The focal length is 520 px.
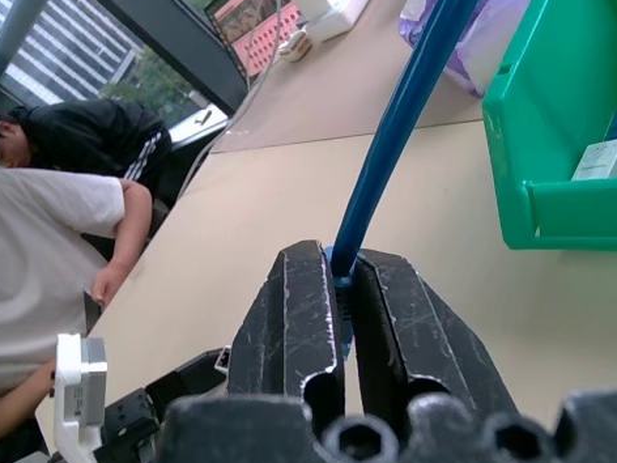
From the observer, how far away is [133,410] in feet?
1.028

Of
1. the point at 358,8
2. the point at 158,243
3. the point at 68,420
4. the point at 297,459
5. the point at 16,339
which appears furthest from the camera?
the point at 16,339

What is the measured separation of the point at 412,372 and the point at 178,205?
681mm

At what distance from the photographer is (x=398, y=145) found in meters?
0.079

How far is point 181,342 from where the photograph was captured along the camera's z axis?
46.5 centimetres

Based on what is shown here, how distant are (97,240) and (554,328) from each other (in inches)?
37.20

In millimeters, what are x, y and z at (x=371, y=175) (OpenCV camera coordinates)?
(10, -9, 82)

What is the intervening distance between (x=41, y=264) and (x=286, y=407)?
3.167 feet

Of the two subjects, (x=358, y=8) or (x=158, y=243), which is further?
(x=158, y=243)

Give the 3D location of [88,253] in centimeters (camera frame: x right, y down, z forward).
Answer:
(-41.3, 4.1, 95.2)

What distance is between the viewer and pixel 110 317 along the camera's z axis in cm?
68.0

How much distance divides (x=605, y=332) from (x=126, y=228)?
2.904 feet

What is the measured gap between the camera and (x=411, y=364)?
6.4 cm

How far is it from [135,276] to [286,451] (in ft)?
2.270

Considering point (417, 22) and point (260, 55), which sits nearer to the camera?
point (417, 22)

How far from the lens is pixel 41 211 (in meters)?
0.901

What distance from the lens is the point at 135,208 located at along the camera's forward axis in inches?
38.47

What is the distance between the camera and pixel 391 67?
0.455 metres

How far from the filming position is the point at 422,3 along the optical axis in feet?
1.272

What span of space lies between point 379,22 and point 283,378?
0.522 meters

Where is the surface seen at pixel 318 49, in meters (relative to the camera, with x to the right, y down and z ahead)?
(0.011, -0.215, 0.616)

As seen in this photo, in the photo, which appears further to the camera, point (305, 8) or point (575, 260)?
point (305, 8)

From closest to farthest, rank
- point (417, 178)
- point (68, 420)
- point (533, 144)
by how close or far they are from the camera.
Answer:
point (533, 144) < point (68, 420) < point (417, 178)
